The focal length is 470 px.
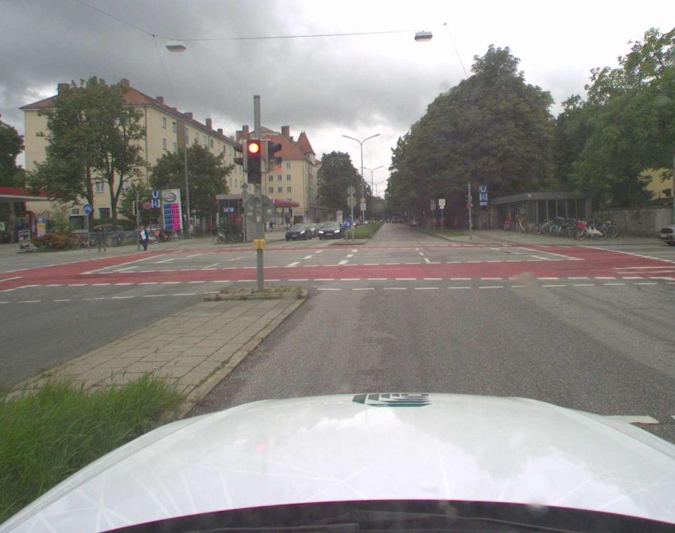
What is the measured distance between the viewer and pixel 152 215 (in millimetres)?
55474

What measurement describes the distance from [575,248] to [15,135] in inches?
2792

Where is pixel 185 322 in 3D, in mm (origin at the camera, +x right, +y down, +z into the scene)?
(-2163, 775, 7213)

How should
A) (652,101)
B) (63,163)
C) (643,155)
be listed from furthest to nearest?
(63,163) → (643,155) → (652,101)

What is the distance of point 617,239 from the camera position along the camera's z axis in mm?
24668

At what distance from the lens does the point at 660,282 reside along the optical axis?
9692mm

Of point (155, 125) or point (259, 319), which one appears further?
point (155, 125)

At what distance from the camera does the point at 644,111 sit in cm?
2273

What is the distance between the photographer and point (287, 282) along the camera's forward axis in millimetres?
11803

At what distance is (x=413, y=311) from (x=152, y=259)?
17699mm

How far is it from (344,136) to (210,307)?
43.4 meters

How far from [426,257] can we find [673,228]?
12.5 meters

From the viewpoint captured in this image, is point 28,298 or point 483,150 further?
point 483,150

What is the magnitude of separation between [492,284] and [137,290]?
28.0 ft

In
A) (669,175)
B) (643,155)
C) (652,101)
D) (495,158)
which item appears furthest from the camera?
(495,158)

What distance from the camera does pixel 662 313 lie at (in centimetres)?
681

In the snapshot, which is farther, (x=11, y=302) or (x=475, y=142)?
(x=475, y=142)

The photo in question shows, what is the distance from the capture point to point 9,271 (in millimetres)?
19268

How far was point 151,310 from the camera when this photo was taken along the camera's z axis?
29.5ft

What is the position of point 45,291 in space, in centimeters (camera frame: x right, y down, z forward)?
(-733, 56, 1285)

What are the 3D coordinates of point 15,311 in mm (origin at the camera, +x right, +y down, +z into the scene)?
(-6197, 807, 9959)

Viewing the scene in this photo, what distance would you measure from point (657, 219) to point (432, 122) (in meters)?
28.3

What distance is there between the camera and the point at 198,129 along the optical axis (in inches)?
2889
